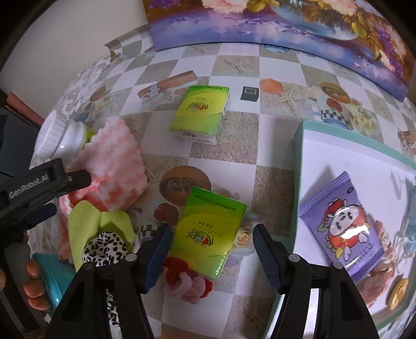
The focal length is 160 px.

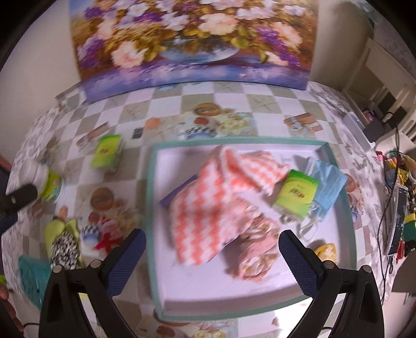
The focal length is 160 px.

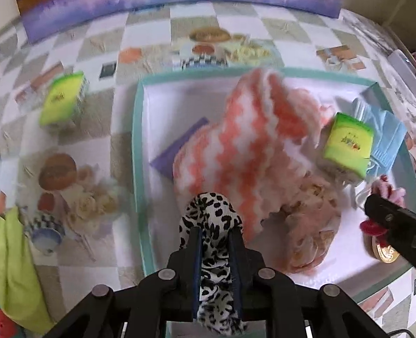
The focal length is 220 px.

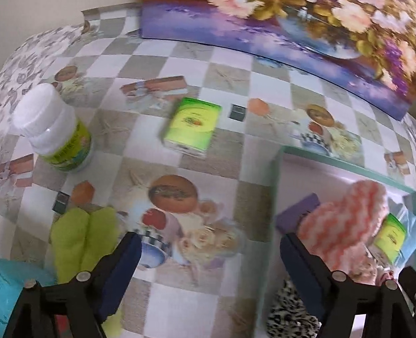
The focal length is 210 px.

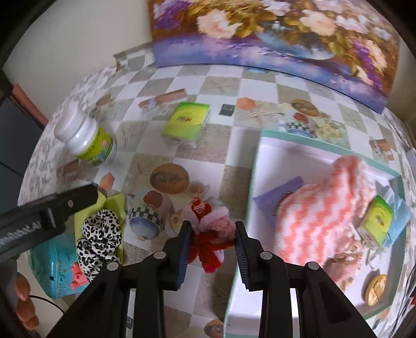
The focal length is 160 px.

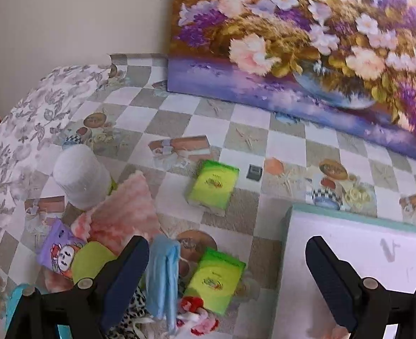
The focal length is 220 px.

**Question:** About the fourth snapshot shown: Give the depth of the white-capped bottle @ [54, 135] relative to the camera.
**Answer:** I'd estimate 14.7 cm.

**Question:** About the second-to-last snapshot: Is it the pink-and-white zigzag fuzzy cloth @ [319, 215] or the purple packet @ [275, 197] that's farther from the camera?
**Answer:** The purple packet is further away.

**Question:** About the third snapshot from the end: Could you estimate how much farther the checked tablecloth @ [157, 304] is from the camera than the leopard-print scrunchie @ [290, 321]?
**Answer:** The checked tablecloth @ [157, 304] sits 2.9 cm further back.

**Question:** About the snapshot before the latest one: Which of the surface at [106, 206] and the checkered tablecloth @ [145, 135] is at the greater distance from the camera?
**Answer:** The checkered tablecloth @ [145, 135] is further away.

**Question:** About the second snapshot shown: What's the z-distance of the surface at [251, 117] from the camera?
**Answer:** 27.8 cm.

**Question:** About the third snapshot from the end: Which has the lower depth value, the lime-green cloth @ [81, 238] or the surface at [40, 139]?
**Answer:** The surface at [40, 139] is closer to the camera.

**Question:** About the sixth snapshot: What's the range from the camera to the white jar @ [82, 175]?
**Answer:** 19.3 cm, roughly.

